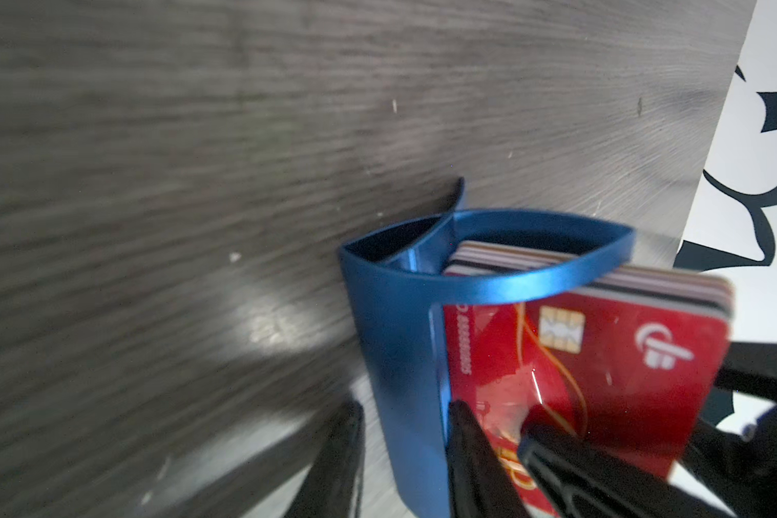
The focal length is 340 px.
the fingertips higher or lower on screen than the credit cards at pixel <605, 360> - Lower.
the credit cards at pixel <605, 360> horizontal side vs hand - Right.
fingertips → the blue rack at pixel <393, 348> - 2.9cm.
